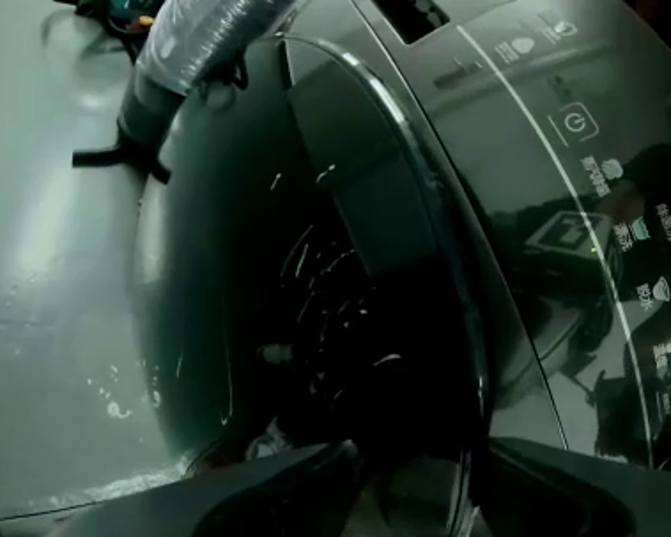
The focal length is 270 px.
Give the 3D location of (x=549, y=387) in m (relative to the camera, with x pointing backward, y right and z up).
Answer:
(-0.089, 0.097, -0.054)

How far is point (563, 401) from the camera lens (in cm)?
8.4

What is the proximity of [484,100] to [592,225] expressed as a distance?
0.080 m

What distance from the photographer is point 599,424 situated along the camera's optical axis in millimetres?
71

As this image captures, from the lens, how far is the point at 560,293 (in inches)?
3.47

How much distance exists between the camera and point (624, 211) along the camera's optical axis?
0.070 m

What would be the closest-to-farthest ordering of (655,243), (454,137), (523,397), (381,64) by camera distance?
1. (655,243)
2. (523,397)
3. (454,137)
4. (381,64)

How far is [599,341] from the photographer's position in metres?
0.076

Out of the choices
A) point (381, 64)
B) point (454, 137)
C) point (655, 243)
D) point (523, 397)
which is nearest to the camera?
point (655, 243)

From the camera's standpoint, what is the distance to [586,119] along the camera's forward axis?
0.259 ft

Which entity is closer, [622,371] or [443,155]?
[622,371]

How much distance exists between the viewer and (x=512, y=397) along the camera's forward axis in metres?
0.101

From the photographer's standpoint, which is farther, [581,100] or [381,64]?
[381,64]

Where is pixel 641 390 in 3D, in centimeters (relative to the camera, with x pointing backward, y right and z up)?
(-5.9, 13.1, -5.0)

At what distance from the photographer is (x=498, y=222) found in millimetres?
107

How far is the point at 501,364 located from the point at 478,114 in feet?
0.409

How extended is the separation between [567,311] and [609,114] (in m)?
0.093

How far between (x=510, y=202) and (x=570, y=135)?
42 mm

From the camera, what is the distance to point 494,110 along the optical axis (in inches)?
4.20

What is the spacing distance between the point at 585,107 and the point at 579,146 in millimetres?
21

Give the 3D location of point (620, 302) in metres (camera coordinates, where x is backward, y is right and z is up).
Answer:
(-0.070, 0.116, -0.009)

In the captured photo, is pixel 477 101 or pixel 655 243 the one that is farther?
pixel 477 101

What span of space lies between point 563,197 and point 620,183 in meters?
0.026
